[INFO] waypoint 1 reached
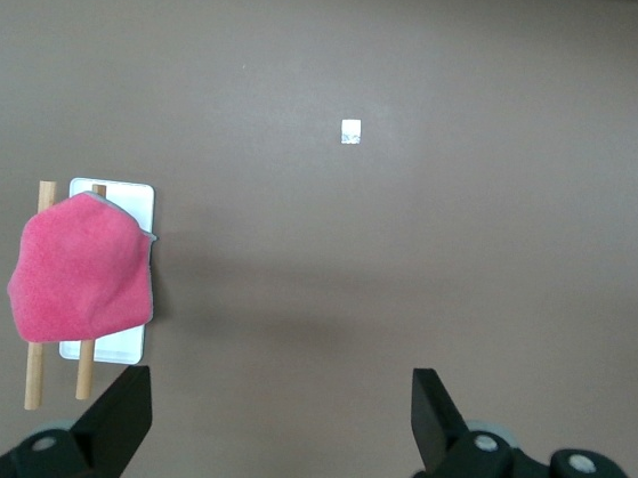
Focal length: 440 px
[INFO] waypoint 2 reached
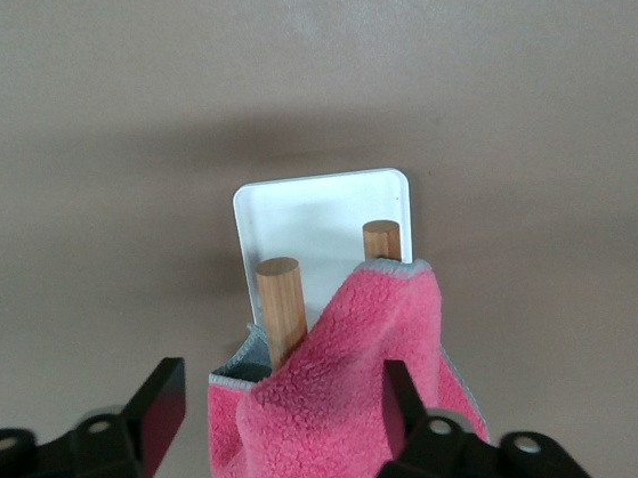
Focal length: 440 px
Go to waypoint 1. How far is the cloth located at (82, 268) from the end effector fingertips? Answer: 14.5 in
